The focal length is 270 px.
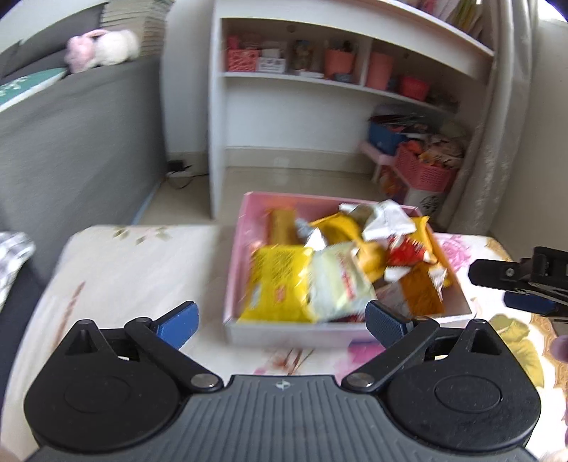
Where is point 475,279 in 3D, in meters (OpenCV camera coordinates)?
(0.130, 0.025, 0.142)

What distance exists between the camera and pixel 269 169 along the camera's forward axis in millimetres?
1154

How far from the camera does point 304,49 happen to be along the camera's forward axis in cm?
77.1

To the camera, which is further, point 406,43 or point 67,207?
point 406,43

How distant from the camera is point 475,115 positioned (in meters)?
0.74

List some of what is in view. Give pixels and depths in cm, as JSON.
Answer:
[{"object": "pale packet", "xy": [337, 284], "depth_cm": 23.1}, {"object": "yellow packet", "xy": [277, 281], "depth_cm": 22.2}, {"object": "floral-cloth tabletop", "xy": [117, 270], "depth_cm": 27.0}]

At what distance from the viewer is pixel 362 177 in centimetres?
120.2

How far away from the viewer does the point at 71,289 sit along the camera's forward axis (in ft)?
0.78

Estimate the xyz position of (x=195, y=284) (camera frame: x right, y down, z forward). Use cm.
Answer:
(-9.3, 4.6, 27.4)

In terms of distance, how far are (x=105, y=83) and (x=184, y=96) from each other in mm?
486

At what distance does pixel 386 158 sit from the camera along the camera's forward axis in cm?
96.7

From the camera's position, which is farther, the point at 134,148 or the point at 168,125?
the point at 168,125

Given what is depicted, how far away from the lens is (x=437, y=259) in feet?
0.94

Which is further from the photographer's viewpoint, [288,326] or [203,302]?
[203,302]

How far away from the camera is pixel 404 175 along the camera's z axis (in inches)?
35.73

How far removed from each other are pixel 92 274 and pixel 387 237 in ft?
1.16

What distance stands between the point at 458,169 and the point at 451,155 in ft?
0.20

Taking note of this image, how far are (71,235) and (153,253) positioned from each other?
0.893ft
